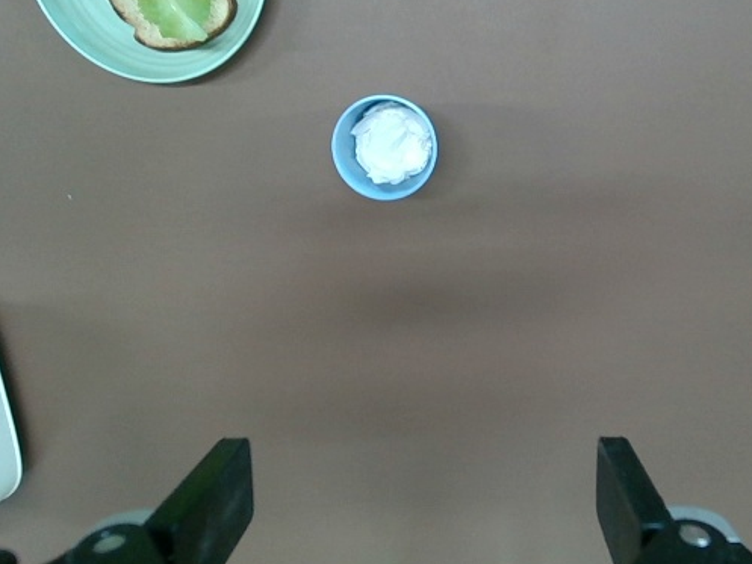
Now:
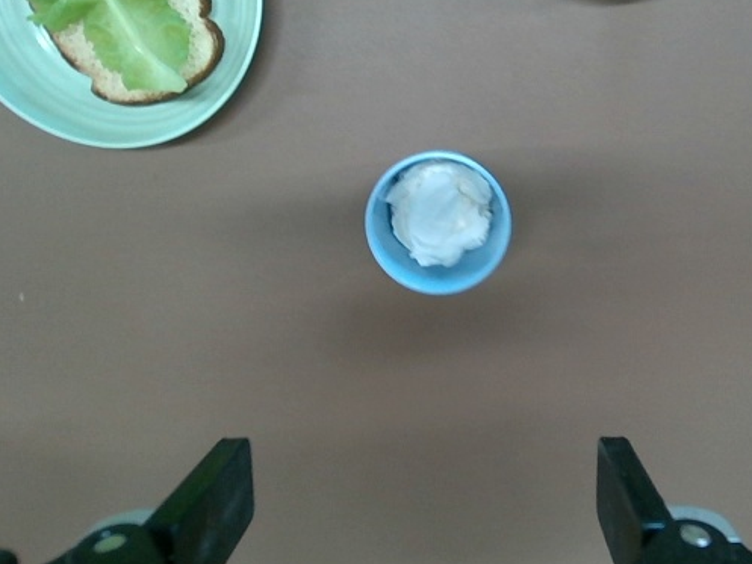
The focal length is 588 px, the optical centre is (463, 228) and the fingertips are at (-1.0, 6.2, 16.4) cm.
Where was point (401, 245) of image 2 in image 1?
[361, 168]
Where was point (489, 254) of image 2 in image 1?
[424, 176]
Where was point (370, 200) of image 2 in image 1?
[339, 130]
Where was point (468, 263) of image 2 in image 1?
[410, 184]
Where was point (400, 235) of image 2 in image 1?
[361, 160]
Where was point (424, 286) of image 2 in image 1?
[375, 195]
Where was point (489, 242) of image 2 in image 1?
[426, 169]
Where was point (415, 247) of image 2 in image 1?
[371, 170]
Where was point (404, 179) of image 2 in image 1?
[366, 118]
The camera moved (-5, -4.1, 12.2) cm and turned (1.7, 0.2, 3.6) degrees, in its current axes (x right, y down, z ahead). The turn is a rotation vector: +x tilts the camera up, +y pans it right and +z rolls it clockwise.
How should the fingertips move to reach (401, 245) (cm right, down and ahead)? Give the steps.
Same point in image 1: (361, 168)
Lens distortion: small
Corrected for the turn = (361, 168) rotated by (-1.7, -0.2, -3.6) degrees = (356, 192)
Parallax in y = 192 - 245 = -53 px
Pixels from centre = 192 - 228 = -36 px
Depth = (focal length × move down - pixels from centre × move ahead) / parallax = (588 × (-4.1) - (-36) × 12.2) / (-53) = (-2410.8 - (-439.2)) / (-53) = -1971.6 / (-53) = 37.2 cm
Right of the camera = (x - centre x) × depth / focal length = (401 - 463) × 37.2 / 588 = -3.9 cm
Down from the camera = (y - centre y) × depth / focal length = (245 - 228) × 37.2 / 588 = 1.1 cm
Offset = (right, down, depth) - fingertips = (-3.9, 1.1, 37.2) - (-1.0, 6.2, 16.4) = (-2.9, -5.1, 20.8) cm
Between the fingers? no
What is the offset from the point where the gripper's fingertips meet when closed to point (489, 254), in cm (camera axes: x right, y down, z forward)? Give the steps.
Same point in image 1: (424, 176)
Lens distortion: small
Corrected for the turn = (424, 176) rotated by (-1.7, -0.2, -3.6) degrees = (419, 196)
Parallax in x = 419 - 489 = -70 px
Pixels from centre = 419 - 463 = -44 px
Depth = (focal length × move right - pixels from centre × move ahead) / parallax = (588 × (-5) - (-44) × 12.2) / (-70) = (-2940 - (-536.8)) / (-70) = -2403.2 / (-70) = 34.3 cm
Right of the camera = (x - centre x) × depth / focal length = (489 - 463) × 34.3 / 588 = 1.5 cm
Down from the camera = (y - centre y) × depth / focal length = (254 - 228) × 34.3 / 588 = 1.5 cm
Offset = (right, down, depth) - fingertips = (1.5, 1.5, 34.3) - (-1.0, 6.2, 16.4) = (2.5, -4.7, 17.9) cm
Between the fingers? no
